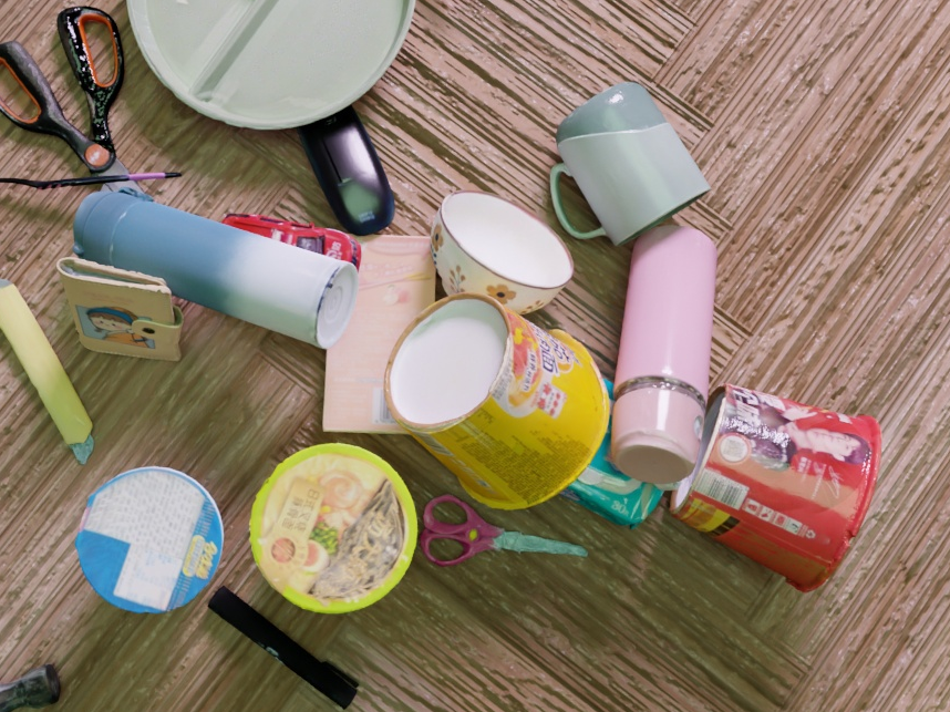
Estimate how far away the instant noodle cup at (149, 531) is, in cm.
73.7
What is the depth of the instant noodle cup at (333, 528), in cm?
73.5
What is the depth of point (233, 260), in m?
0.71
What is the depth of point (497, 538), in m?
0.78
